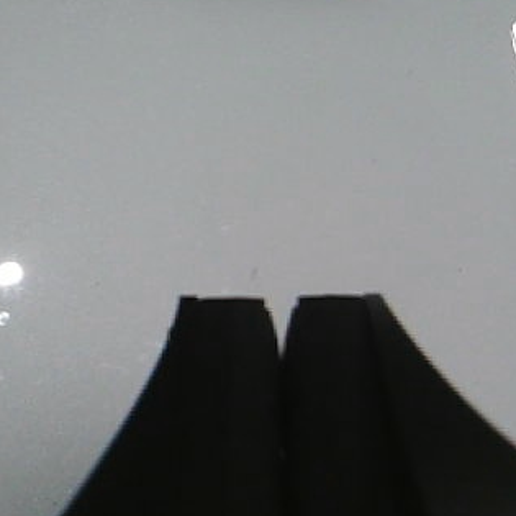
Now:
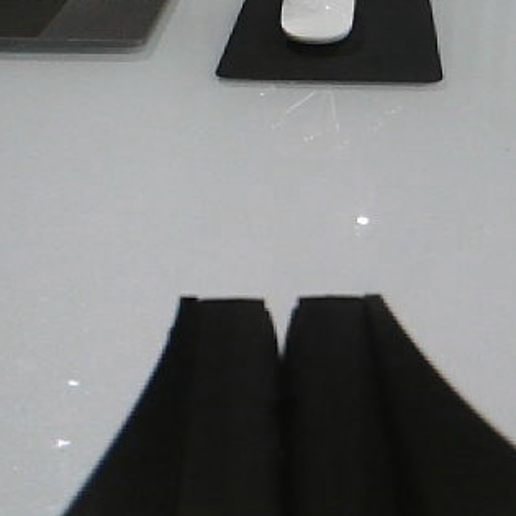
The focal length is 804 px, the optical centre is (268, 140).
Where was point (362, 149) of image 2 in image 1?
[279, 60]
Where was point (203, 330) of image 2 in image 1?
on the gripper
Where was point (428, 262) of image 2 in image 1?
[327, 195]
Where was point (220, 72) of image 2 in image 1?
out of view
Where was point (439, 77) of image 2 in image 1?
out of view
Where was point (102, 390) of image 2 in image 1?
[33, 321]
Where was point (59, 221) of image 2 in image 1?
out of view
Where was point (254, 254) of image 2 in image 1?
[172, 179]
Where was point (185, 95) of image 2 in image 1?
out of view
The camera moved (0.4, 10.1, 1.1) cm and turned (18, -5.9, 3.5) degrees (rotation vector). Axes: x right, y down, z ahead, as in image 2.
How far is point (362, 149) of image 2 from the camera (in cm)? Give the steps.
Same point in image 1: (279, 60)
Lens distortion: small
Without the rotation = (279, 60) rotated by (-18, 5.9, -3.5) degrees = (367, 313)
Disparity in y = 313 - 149 = 164 px
Pixels from centre = 313 - 140 = 173 px
Depth = (focal length * move down - pixels from centre * move ahead) / disparity = (804 * 10.1 - 173 * 1.1) / 164 = (8120.4 - 190.3) / 164 = 7930.1 / 164 = 48.4 cm
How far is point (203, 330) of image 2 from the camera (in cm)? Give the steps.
Same point in image 1: it moves with the camera, so can't triangulate
Depth ~ 10.6 cm
